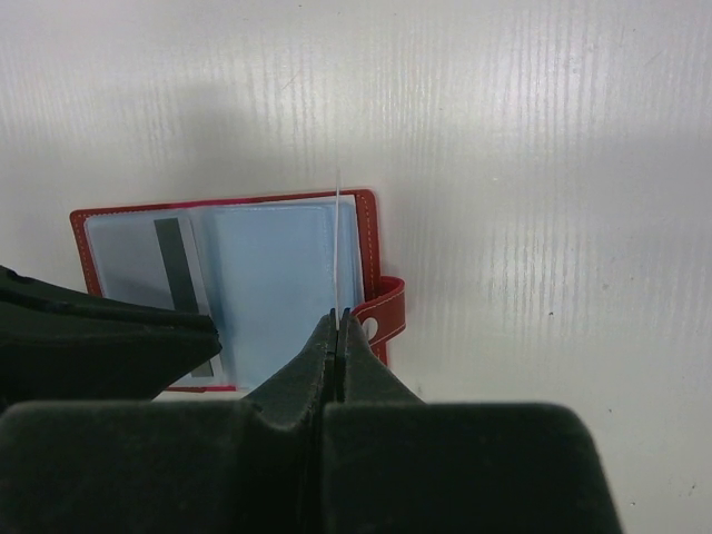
Which of the surface at 527,81 and the surface at 101,224 is the camera farther from?

the surface at 101,224

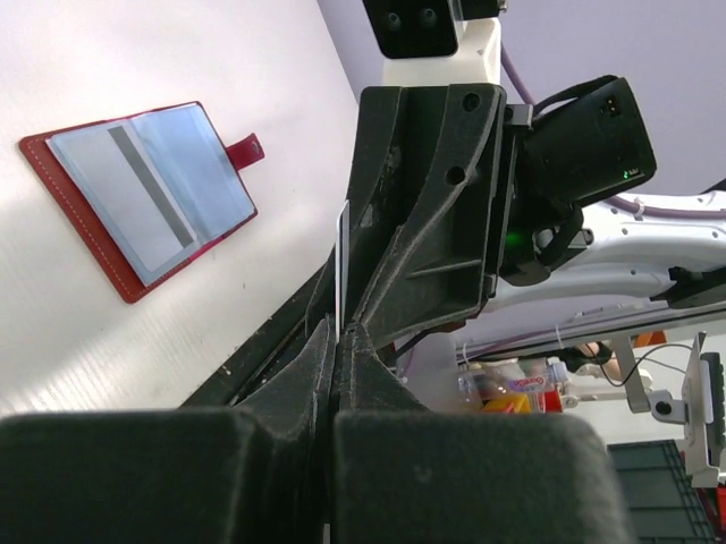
Which of the surface at 413,374 and the surface at 398,436 is the camera farther from?

the surface at 413,374

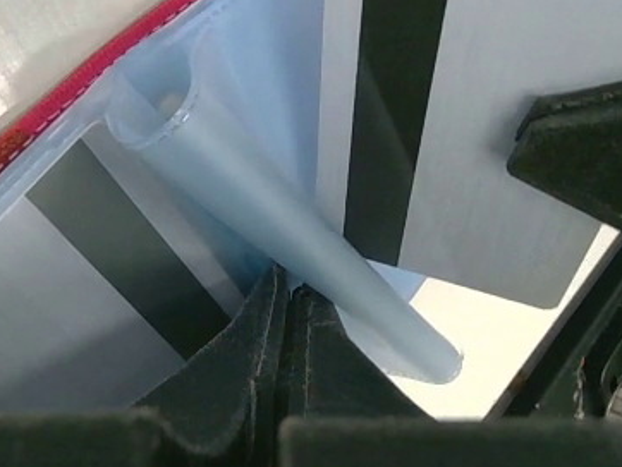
Which of the surface at 610,191 and the surface at 516,349 is the camera farther from?

the surface at 516,349

